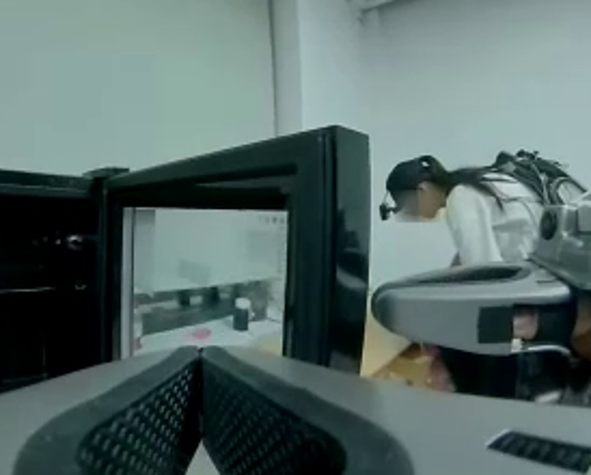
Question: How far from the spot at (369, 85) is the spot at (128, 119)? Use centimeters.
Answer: 200.8 cm.

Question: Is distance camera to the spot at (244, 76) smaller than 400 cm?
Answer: Yes.

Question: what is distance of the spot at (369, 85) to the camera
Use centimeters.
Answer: 250.0 cm.

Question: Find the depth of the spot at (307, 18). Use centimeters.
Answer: 180.2 cm.

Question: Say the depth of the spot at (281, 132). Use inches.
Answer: 72.1 in.

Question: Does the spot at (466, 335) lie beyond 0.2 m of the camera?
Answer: No.

